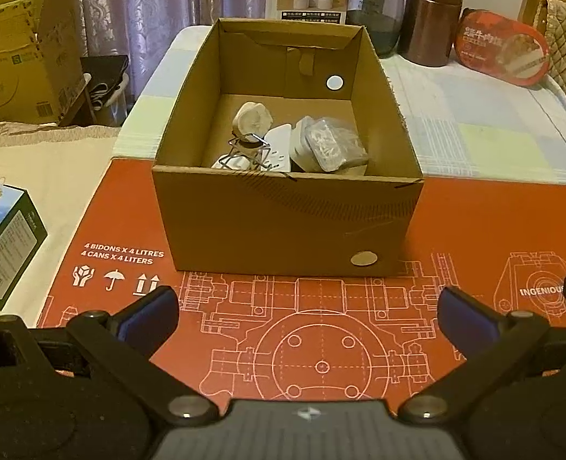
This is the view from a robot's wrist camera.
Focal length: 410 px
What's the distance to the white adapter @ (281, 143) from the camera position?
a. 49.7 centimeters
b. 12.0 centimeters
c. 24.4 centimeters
a

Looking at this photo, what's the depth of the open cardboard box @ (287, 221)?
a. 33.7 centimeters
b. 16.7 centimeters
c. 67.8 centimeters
a

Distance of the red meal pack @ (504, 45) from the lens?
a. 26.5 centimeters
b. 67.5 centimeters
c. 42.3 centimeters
b

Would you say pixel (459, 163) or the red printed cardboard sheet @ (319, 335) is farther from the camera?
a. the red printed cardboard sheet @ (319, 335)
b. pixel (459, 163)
b

